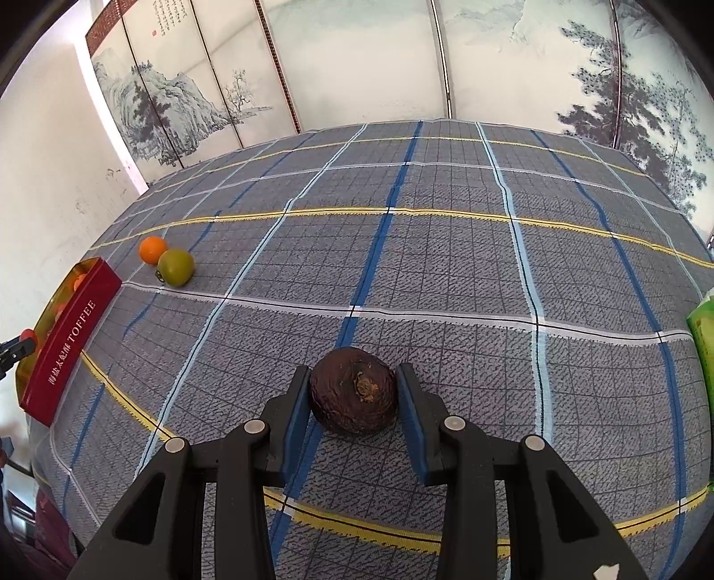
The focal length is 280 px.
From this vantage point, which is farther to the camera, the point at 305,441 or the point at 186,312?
the point at 186,312

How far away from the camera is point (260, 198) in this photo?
302 millimetres

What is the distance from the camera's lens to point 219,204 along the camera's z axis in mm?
326

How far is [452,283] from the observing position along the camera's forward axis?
6.28 inches

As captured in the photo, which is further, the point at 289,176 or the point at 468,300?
the point at 289,176

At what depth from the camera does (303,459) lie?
110mm

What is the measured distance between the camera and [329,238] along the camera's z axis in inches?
8.43

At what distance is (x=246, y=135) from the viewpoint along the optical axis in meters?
0.984

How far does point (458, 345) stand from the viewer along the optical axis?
132 mm

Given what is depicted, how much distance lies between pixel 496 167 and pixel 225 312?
0.305 meters

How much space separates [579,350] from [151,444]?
0.260 metres

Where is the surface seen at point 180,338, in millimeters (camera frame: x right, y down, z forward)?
(-132, 26, 177)

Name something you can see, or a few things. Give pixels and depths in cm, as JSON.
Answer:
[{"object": "brown fruit", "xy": [354, 396], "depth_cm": 9.9}, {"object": "tablecloth", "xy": [446, 277], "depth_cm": 16.4}]

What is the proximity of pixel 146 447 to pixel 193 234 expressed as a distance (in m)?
0.249

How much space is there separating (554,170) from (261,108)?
1.009 meters

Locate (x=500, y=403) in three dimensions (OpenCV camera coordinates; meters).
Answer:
(0.067, 0.046, 0.108)

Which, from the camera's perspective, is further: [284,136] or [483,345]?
[284,136]

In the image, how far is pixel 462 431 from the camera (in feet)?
0.226
